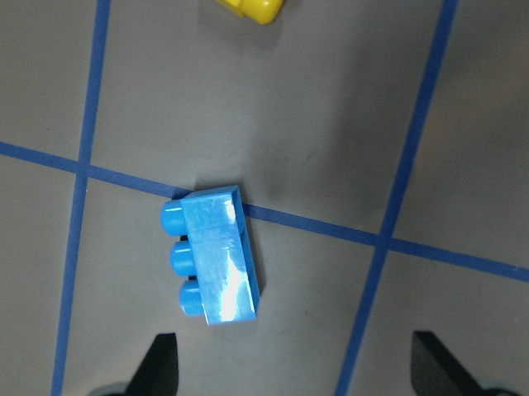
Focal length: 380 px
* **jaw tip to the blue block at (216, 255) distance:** 11 centimetres
